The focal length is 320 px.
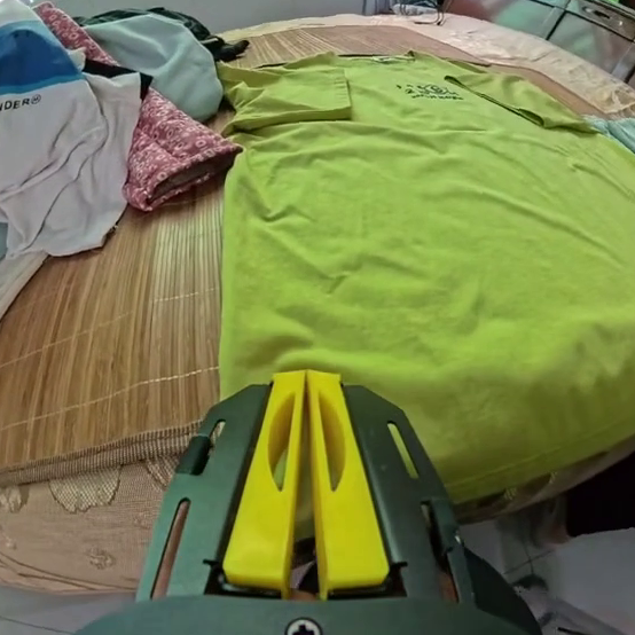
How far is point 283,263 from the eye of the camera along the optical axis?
28.7cm

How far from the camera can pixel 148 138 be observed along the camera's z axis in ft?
1.34

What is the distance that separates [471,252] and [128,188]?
429 millimetres

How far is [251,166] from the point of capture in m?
0.39

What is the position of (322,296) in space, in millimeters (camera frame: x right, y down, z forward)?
(4, -17, 261)

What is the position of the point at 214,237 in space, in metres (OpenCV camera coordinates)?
(-0.106, -0.086, 0.330)

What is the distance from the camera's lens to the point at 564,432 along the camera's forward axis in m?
0.21

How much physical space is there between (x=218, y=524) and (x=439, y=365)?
194mm

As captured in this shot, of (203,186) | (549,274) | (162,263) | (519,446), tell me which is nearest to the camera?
(519,446)

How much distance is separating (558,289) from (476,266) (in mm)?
84

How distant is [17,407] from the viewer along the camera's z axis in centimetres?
22.9

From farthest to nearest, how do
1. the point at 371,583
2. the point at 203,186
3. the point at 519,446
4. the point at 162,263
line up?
1. the point at 203,186
2. the point at 162,263
3. the point at 519,446
4. the point at 371,583

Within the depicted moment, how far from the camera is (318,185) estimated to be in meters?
0.36

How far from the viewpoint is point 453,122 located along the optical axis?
46.7 centimetres

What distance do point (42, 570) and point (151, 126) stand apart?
1.953ft

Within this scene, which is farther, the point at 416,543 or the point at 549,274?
the point at 549,274

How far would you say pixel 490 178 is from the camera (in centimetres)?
36.5

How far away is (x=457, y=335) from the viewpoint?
23.4cm

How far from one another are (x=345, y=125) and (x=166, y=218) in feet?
0.95

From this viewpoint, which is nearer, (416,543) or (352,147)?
(416,543)

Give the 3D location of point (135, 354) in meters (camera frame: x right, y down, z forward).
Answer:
(-0.153, 0.026, 0.246)

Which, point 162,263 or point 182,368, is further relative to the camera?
point 162,263

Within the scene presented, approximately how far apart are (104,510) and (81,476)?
34 mm
